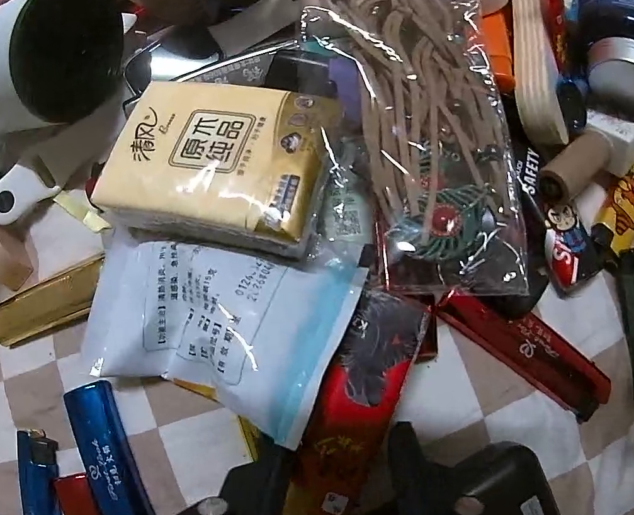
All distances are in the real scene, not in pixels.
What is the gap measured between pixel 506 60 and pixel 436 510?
6.32 inches

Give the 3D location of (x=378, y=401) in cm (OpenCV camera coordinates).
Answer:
(1.8, 4.2, 10.9)

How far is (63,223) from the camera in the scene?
0.150 metres

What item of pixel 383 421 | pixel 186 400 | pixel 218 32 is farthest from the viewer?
pixel 218 32

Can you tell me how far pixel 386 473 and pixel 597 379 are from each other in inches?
3.58

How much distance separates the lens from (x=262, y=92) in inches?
4.80

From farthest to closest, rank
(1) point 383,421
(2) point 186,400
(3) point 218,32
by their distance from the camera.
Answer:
(3) point 218,32 > (2) point 186,400 > (1) point 383,421

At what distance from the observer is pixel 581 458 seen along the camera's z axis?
0.113 meters

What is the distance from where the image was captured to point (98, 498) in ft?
0.371

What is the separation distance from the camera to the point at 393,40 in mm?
121

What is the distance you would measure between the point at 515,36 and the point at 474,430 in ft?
0.544

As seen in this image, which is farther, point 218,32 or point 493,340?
point 218,32

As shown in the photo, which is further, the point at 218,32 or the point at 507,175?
the point at 218,32

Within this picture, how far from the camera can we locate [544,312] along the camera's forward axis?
0.438ft

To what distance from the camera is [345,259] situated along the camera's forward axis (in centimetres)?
12.0

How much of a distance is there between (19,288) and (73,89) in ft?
0.304

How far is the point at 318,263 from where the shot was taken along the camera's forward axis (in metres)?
0.121

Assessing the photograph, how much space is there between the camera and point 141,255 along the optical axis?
0.416ft

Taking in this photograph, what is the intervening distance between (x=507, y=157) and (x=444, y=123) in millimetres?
25

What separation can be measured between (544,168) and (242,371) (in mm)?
128

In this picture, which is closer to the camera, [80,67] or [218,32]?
[80,67]

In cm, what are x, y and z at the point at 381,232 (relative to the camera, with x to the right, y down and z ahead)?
(1.9, -0.8, 11.5)

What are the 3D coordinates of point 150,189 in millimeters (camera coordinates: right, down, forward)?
(-51, -23, 112)
